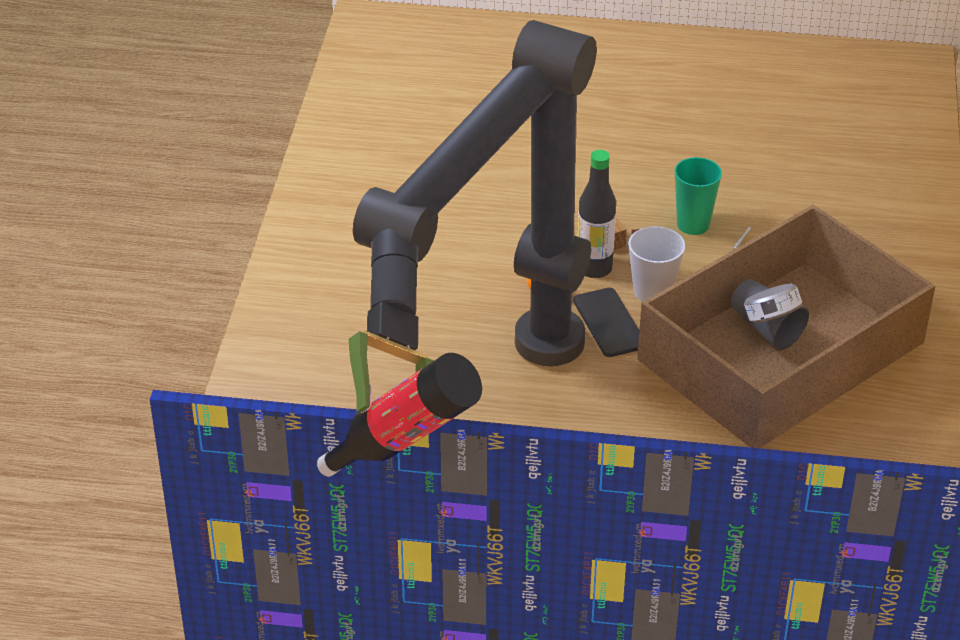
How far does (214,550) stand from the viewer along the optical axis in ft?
10.100

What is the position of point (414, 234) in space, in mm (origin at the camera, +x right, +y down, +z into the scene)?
(-91, -119, 2839)

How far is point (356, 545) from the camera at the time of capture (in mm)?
3027

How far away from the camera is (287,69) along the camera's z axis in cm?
506.6

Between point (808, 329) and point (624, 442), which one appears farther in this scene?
point (808, 329)

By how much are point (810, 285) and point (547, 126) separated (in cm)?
66.3

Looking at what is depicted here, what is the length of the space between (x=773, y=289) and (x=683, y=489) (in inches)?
17.87

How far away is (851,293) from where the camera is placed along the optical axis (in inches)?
131.11

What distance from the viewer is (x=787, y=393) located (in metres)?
3.040

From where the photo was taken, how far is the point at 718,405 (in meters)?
3.095

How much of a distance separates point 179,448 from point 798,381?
91.6 centimetres

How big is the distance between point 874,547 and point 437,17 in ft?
5.009

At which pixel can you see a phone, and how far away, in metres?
(608, 321), 3.274 metres

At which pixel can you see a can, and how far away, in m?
(773, 303), 3.111 m

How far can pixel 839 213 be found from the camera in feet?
11.458

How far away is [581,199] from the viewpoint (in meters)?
3.287

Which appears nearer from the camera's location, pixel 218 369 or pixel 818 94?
pixel 218 369

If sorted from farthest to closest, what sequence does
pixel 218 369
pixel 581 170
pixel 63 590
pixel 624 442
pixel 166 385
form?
pixel 166 385 → pixel 63 590 → pixel 581 170 → pixel 218 369 → pixel 624 442

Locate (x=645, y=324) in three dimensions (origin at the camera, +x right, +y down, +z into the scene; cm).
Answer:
(25.5, 0.7, 315.7)
